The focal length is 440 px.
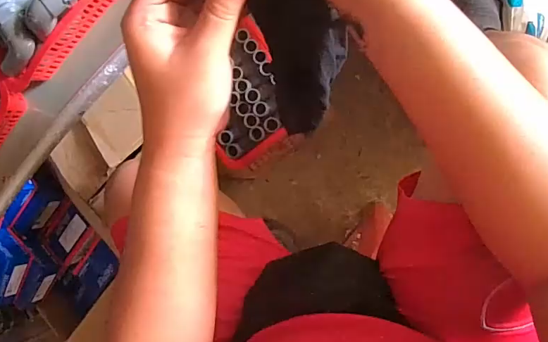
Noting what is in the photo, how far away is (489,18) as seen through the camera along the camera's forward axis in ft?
2.150

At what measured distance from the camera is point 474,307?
1.108 ft

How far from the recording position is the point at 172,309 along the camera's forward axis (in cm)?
33.6

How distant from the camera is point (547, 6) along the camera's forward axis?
0.721m

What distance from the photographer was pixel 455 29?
0.746 ft

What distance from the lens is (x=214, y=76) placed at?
0.858ft

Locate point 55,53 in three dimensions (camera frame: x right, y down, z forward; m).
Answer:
(-0.269, -0.146, 0.472)

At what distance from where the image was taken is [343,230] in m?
1.009

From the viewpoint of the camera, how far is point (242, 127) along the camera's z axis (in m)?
0.824

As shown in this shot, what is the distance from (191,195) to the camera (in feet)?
1.001
